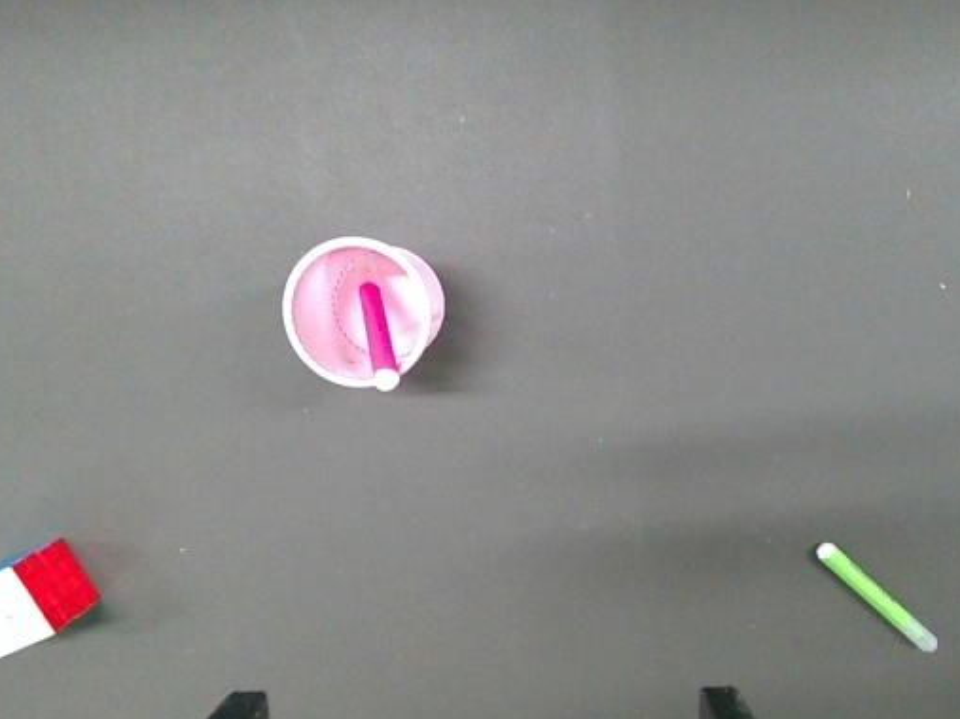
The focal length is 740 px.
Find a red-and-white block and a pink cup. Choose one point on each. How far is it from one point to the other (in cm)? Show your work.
Red-and-white block: pixel (17, 604), depth: about 53.9 cm
Pink cup: pixel (324, 315), depth: about 50.9 cm
Offset in the image plane: about 31.5 cm
Depth offset = 53.9 - 50.9 = 3.0 cm
Straight-line distance = sqrt(offset in the image plane^2 + depth offset^2) = sqrt(31.5^2 + 3.0^2) = 31.6 cm
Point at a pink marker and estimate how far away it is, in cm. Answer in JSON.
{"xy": [387, 377], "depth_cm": 43.9}
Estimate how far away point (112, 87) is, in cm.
50.2
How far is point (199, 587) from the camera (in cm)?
59.9
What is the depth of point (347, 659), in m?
0.615
